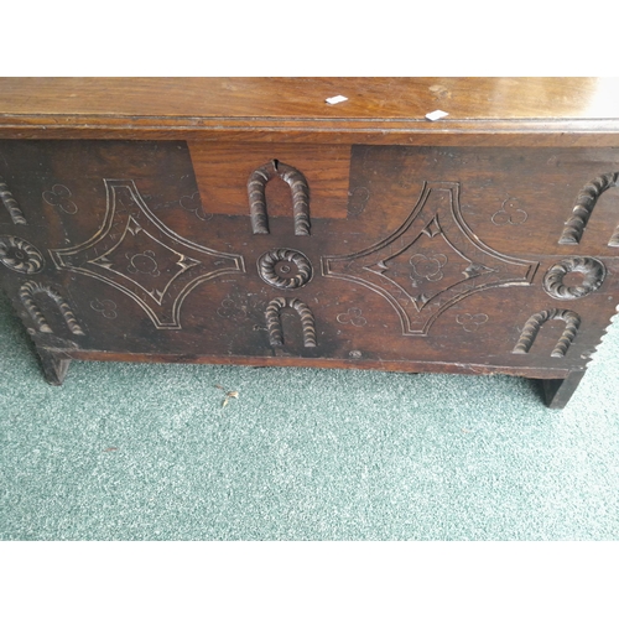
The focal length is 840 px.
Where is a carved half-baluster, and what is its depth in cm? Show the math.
Pixel: (261, 199)
Endpoints: (258, 168), (307, 234)
Size in pixels = sqrt((307 - 258)^2 + (234 - 168)^2) = 82 px
Real size ≈ 13.4 cm
Distance = focal length * real size / size in pixels = 840 * 13.4 / 82 = 137.3 cm
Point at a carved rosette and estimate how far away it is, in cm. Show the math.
Pixel: (575, 265)
Endpoints: (544, 286), (606, 269)
Size in pixels = sqrt((606 - 544)^2 + (286 - 269)^2) = 64 px
Real size ≈ 11.0 cm
Distance = focal length * real size / size in pixels = 840 * 11.0 / 64 = 144.4 cm
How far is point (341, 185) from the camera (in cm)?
135.5
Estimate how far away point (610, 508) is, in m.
1.529
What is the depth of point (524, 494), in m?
1.551
